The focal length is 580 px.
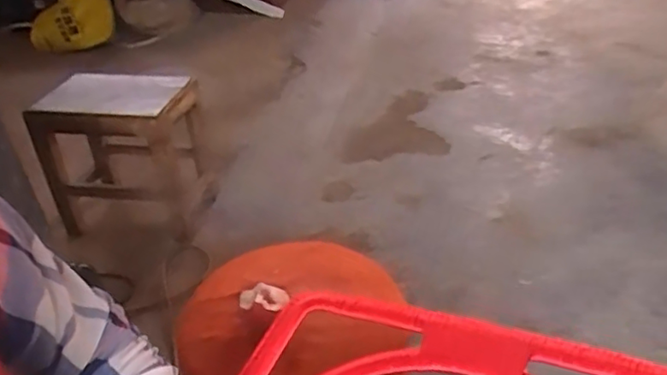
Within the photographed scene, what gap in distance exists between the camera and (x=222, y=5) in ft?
8.116

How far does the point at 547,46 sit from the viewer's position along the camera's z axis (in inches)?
87.05

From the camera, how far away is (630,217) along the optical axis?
1326mm

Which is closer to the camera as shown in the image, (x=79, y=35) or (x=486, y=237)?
(x=486, y=237)

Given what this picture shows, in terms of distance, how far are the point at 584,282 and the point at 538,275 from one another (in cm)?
8.5

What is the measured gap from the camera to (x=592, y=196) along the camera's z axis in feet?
4.669

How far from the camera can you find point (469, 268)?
4.038 ft

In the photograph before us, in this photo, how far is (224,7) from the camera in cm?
249.9

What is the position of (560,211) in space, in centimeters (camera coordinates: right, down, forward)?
(52.7, 5.7, 135.8)

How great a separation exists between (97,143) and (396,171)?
28.28 inches

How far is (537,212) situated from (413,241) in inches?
12.06

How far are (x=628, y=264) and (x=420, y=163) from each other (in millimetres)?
547

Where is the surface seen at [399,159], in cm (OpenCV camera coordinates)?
(17.7, -7.4, 156.4)

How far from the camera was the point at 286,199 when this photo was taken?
147.2 cm

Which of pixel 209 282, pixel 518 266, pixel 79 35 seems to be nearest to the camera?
pixel 209 282

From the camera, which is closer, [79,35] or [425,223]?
[425,223]

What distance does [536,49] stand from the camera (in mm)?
2258

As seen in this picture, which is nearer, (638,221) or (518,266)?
(518,266)

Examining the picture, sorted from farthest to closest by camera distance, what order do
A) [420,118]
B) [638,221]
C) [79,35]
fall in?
[79,35] → [420,118] → [638,221]

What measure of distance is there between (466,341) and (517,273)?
0.766m

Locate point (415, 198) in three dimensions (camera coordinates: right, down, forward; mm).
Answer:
(193, 25, 1379)

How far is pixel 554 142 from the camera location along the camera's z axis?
1.698m

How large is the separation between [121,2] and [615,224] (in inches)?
76.07
